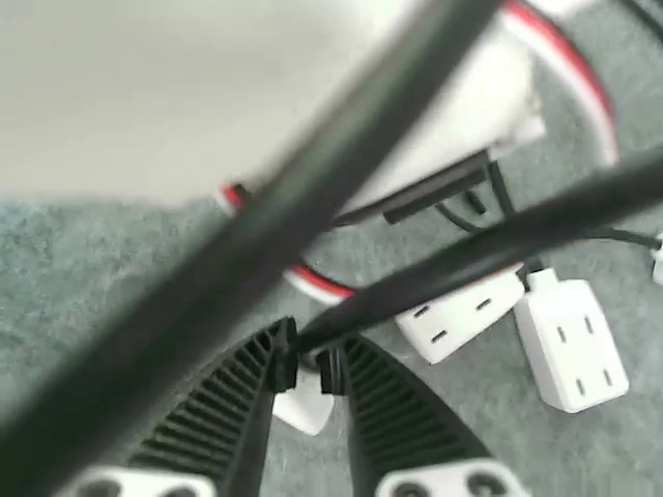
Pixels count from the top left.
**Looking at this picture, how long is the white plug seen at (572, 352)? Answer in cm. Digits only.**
6

